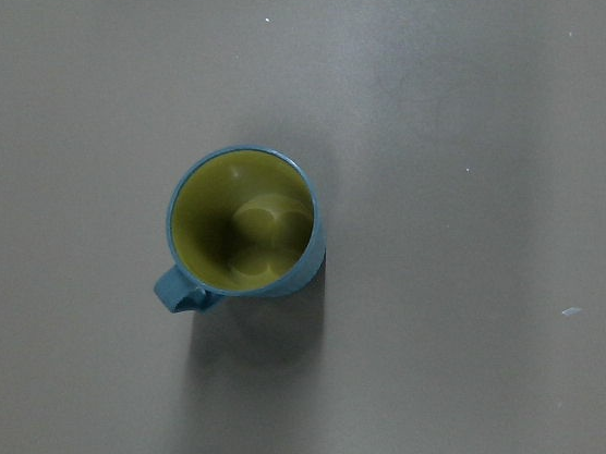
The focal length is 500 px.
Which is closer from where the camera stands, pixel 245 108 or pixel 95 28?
pixel 245 108

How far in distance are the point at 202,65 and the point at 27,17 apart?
15.8 cm

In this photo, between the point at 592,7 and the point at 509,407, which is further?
the point at 592,7

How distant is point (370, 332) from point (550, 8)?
0.274 m

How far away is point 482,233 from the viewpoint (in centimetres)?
34.9

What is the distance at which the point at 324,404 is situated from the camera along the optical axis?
13.38 inches

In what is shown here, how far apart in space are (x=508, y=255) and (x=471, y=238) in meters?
0.027

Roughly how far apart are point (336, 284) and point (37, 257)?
0.225m

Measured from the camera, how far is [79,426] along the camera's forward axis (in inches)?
13.99

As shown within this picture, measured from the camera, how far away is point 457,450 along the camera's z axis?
325 mm

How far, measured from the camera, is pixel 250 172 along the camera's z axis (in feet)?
1.043

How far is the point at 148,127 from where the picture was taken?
1.282 ft

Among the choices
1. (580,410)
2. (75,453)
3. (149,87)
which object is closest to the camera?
(580,410)

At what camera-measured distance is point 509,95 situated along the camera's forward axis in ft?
1.194

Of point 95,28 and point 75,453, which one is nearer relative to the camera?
point 75,453

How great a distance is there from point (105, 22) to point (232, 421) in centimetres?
32.6

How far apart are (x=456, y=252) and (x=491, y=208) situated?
0.130 ft

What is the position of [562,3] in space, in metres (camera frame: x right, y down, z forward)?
(0.192, -0.165, 0.371)

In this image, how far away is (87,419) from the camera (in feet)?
1.167

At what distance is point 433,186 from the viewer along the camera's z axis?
35.9cm

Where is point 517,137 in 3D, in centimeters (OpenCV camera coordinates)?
(15.3, -6.4, 35.8)

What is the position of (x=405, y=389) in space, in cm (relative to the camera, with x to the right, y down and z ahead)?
(6.9, 10.9, 33.6)

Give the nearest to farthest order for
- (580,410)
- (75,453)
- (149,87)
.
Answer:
(580,410)
(75,453)
(149,87)
